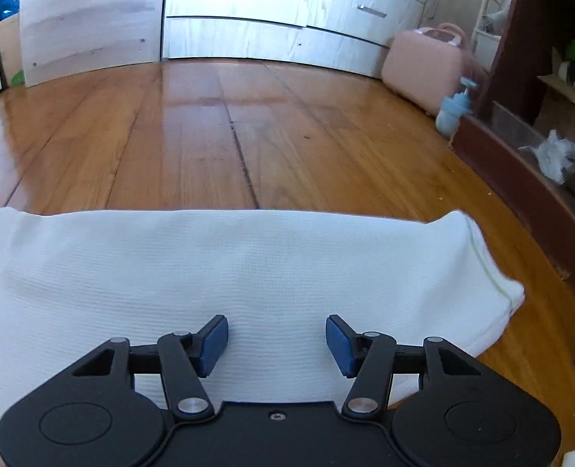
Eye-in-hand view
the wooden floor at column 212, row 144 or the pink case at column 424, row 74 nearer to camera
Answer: Weighing the wooden floor at column 212, row 144 against the pink case at column 424, row 74 for camera distance, the nearer is the wooden floor.
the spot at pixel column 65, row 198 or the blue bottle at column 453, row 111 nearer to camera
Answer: Weighing the spot at pixel column 65, row 198 against the blue bottle at column 453, row 111 for camera distance, the nearer is the spot at pixel column 65, row 198.
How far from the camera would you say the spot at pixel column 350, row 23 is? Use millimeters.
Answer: Along the camera's viewing axis, the spot at pixel column 350, row 23 is 676 mm out.
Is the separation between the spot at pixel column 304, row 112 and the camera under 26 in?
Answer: Yes.
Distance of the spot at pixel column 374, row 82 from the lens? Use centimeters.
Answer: The spot at pixel column 374, row 82 appears at a camera distance of 78.0 cm.
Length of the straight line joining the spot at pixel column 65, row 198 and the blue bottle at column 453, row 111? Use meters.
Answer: Between the spot at pixel column 65, row 198 and the blue bottle at column 453, row 111, the distance is 0.687 m.
